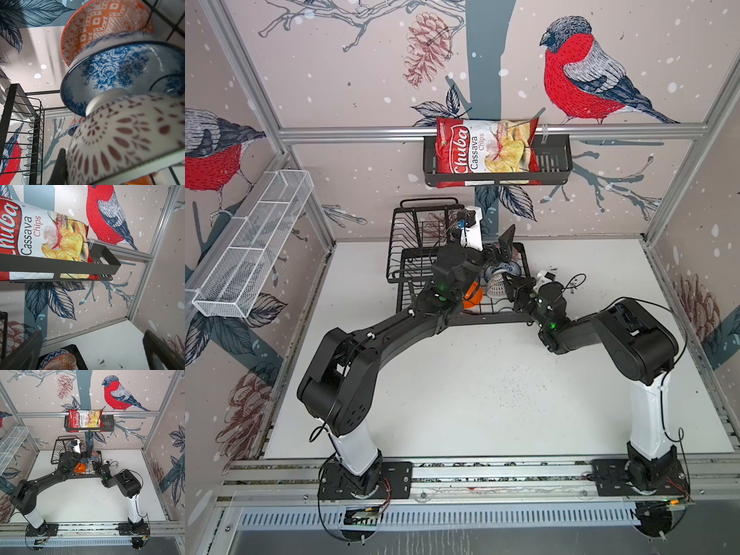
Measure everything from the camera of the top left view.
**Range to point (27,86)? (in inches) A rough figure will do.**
20 inches

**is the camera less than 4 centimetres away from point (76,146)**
no

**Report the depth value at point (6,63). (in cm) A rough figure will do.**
37 centimetres

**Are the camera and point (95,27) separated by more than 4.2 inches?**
yes

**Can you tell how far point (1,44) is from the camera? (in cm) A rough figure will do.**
31 centimetres

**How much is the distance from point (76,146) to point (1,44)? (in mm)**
406 millimetres

